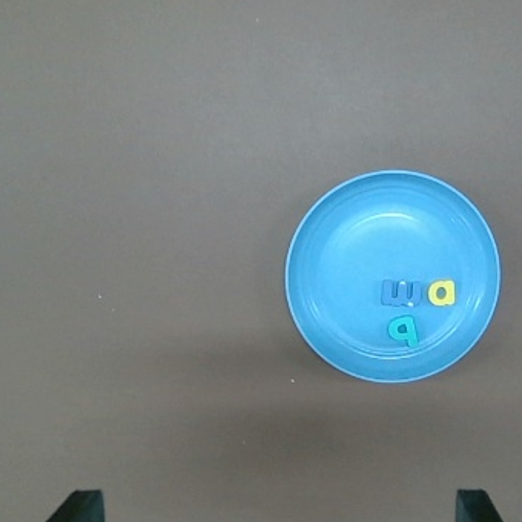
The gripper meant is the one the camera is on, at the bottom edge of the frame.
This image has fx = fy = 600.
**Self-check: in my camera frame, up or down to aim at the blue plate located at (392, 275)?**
up

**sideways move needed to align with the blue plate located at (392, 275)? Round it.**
right 3 inches

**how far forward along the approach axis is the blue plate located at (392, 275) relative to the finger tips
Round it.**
16 inches

